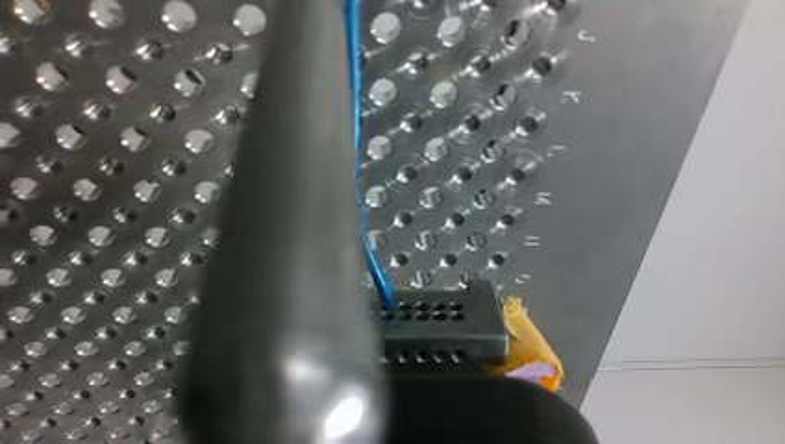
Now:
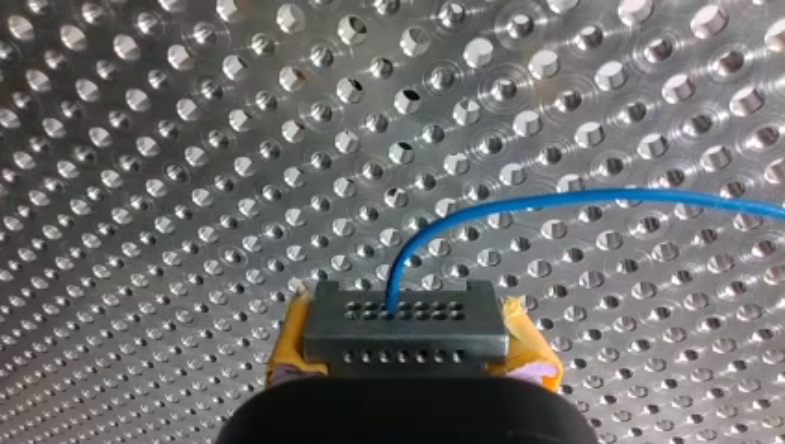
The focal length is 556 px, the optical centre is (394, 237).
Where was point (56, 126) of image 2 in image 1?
out of view
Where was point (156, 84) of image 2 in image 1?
out of view
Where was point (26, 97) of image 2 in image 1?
out of view
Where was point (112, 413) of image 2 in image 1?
out of view
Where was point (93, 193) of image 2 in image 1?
out of view
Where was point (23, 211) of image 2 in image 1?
out of view
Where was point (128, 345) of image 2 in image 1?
out of view
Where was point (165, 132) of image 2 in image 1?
out of view
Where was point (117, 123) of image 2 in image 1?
out of view
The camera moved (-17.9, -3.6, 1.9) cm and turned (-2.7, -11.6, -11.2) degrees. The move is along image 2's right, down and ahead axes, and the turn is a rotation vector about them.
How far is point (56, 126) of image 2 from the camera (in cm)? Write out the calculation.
Match in image 1: out of view, so can't triangulate
Depth by eye ≈ 22.6 cm
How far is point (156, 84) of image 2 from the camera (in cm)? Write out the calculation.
Match in image 1: out of view, so can't triangulate
Depth by eye ≈ 20.3 cm
